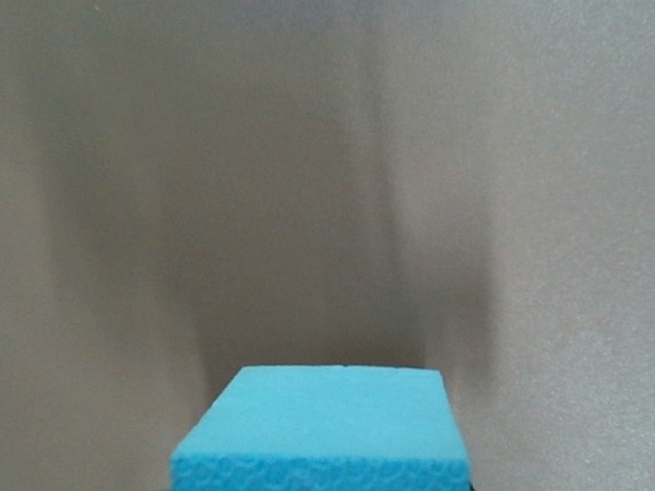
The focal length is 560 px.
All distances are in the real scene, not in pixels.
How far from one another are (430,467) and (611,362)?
89mm

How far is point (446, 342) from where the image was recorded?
17.1 cm

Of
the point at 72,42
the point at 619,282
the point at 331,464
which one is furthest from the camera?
the point at 72,42

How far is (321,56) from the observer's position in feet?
0.56

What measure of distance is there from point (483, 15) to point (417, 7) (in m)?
0.02

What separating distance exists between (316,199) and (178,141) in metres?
0.05

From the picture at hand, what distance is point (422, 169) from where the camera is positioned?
0.17 meters

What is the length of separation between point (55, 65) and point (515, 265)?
6.37 inches

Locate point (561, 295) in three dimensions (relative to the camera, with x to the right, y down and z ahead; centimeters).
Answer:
(7.1, 1.5, 16.2)

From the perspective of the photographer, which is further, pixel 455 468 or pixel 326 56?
pixel 326 56

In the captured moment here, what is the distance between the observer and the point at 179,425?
0.637ft

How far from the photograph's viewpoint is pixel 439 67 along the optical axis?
0.17 meters

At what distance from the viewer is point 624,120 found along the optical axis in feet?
0.51

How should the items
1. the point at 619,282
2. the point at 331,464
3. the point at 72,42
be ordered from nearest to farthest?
the point at 331,464 < the point at 619,282 < the point at 72,42

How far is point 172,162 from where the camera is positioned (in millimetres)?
186

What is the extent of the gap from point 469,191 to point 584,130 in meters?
0.04

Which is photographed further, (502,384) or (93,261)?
(93,261)

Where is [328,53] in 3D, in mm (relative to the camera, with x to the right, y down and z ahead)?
(1, -58, 172)

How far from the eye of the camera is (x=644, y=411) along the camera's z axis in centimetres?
15.8

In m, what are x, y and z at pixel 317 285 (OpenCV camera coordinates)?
(-0.003, 0.013, 0.179)

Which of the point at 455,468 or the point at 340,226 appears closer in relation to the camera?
the point at 455,468

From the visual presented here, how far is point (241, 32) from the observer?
0.581ft

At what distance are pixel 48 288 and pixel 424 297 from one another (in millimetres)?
131
